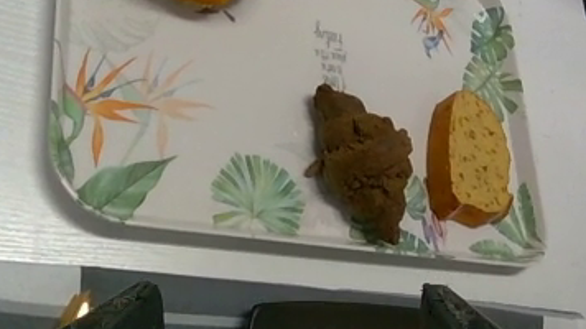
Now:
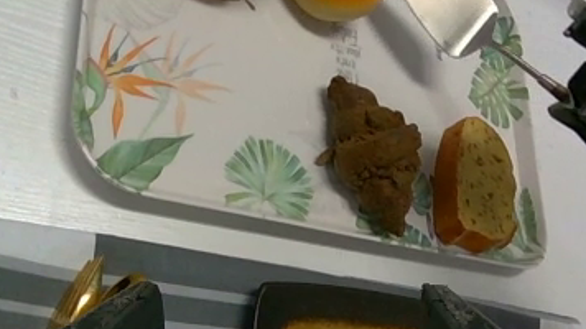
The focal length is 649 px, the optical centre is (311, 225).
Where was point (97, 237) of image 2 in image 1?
[83, 270]
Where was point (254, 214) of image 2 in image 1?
[243, 234]
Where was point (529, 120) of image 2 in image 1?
[523, 113]
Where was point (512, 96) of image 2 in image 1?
[506, 88]
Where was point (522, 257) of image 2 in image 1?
[522, 254]
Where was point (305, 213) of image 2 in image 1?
[296, 227]
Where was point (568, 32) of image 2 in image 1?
moved
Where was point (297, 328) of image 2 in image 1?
out of view
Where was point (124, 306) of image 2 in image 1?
on the gripper
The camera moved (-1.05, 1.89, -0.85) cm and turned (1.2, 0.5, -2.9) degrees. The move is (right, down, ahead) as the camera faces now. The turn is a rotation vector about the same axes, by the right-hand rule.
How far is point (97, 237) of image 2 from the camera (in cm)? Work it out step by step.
Match in image 1: (83, 270)
Lens distortion: small
Corrected for the turn = (83, 270) rotated by (-1.2, -0.5, 2.9) degrees = (74, 272)
Disparity in y = 272 - 237 = 35 px
Pixels from centre = 272 - 225 = 47 px
Depth = (focal length · move down - pixels from centre · move ahead) / disparity = (649 · 1.89 - 47 · (-0.85)) / 35 = (1226.61 - (-39.95)) / 35 = 1266.56 / 35 = 36.2 cm
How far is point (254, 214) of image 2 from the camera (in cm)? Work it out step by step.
Match in image 1: (243, 234)
Lens distortion: small
Corrected for the turn = (243, 234) rotated by (-1.2, -0.5, 2.9) degrees = (237, 244)
Disparity in y = 244 - 214 = 30 px
Pixels from centre = 244 - 225 = 19 px
Depth = (focal length · move down - pixels from centre · move ahead) / disparity = (649 · 1.89 - 19 · (-0.85)) / 30 = (1226.61 - (-16.15)) / 30 = 1242.76 / 30 = 41.4 cm
